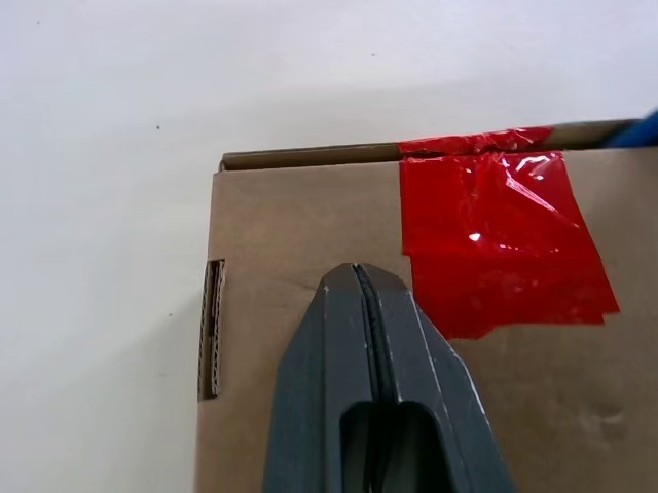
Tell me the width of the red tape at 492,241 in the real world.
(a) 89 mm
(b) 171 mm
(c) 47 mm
c
